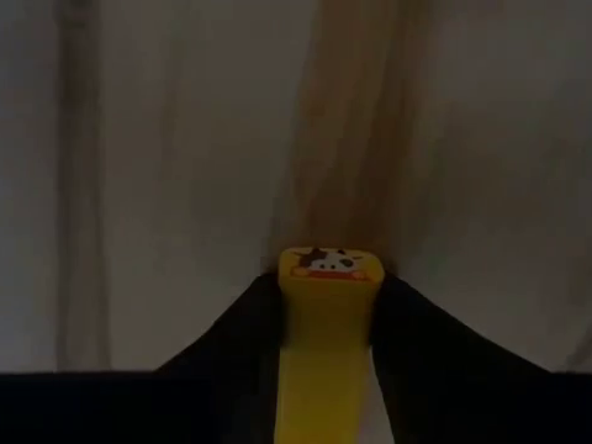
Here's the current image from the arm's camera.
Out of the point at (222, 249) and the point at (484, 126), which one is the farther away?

The point at (222, 249) is the more distant one.

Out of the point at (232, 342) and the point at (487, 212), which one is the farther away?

The point at (487, 212) is the more distant one.

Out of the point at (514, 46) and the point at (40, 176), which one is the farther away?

The point at (40, 176) is the more distant one.

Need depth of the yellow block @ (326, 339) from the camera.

9.9 centimetres.

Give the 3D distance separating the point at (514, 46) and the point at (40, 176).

About 11.5 centimetres, straight-line.

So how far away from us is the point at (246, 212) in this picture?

It's 10.1 centimetres away.

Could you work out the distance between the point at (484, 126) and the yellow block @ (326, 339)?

roughly 6.1 centimetres

